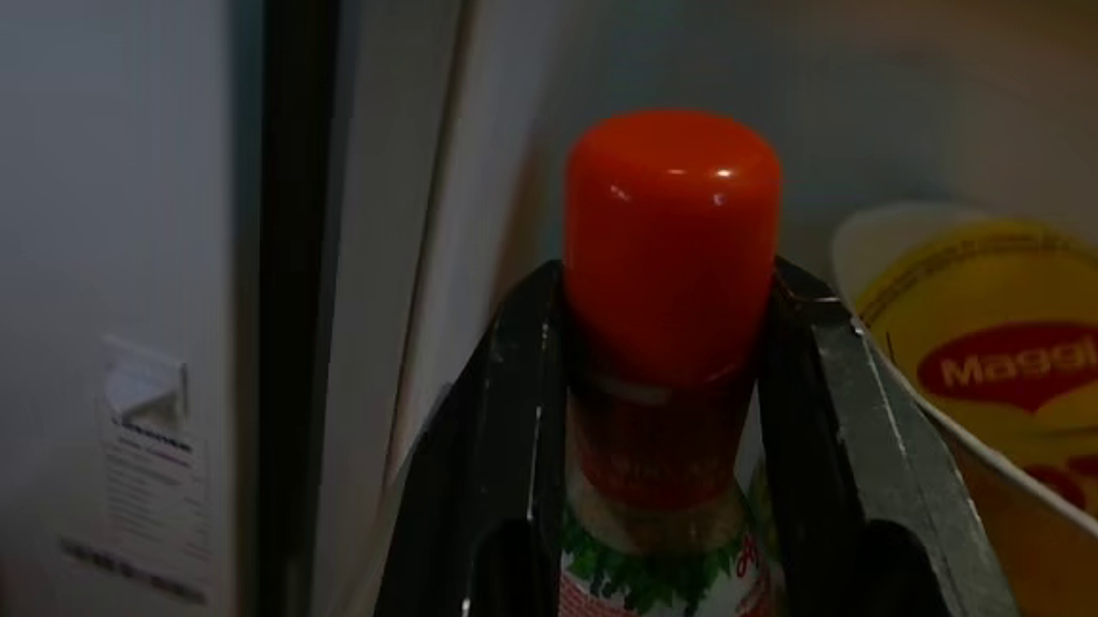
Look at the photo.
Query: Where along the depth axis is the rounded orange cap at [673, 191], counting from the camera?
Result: About 7.7 centimeters.
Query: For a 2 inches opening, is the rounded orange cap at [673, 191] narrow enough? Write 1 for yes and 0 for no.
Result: 1
